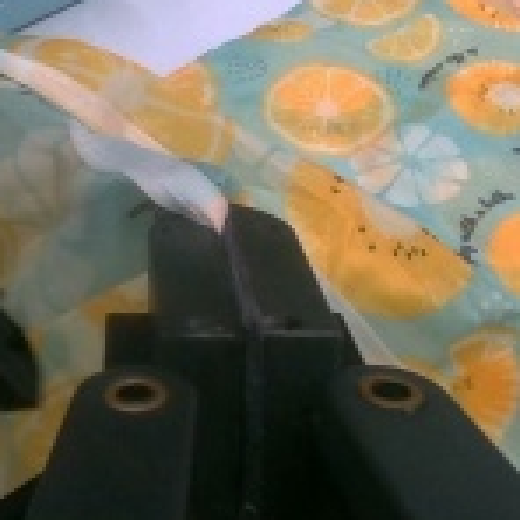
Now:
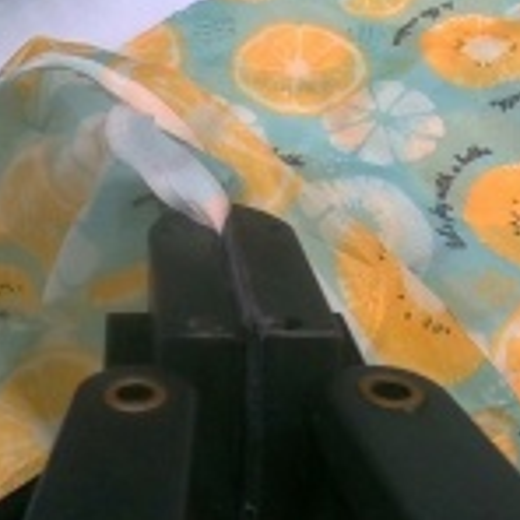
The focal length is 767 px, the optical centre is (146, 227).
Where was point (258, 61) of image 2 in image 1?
[288, 101]
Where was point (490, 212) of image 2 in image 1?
[513, 256]
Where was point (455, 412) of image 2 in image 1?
on the gripper
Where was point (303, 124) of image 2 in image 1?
[333, 164]
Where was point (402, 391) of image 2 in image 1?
on the gripper
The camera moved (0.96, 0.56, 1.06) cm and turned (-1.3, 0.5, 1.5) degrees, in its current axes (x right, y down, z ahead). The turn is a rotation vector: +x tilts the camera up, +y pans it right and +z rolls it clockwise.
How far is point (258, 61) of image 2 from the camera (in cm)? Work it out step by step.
In image 1: (288, 101)
Lens distortion: small
Corrected for the turn = (288, 101) rotated by (1.3, -0.5, -1.5) degrees = (278, 80)
Parallax in x = 278 - 258 = 20 px
Pixels from centre = 278 - 146 = 132 px
Depth = (focal length * move right - pixels from centre * move ahead) / parallax = (767 * 0.96 - 132 * 1.06) / 20 = (736.32 - 139.92) / 20 = 596.4 / 20 = 29.8 cm
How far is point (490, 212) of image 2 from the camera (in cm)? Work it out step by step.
In image 1: (513, 256)
Lens distortion: small
Corrected for the turn = (513, 256) rotated by (1.3, -0.5, -1.5) degrees = (505, 229)
Parallax in y = 229 - 212 = 17 px
Pixels from centre = 229 - 227 = 2 px
Depth = (focal length * move down - pixels from centre * move ahead) / parallax = (767 * 0.56 - 2 * 1.06) / 17 = (429.52 - 2.12) / 17 = 427.4 / 17 = 25.1 cm
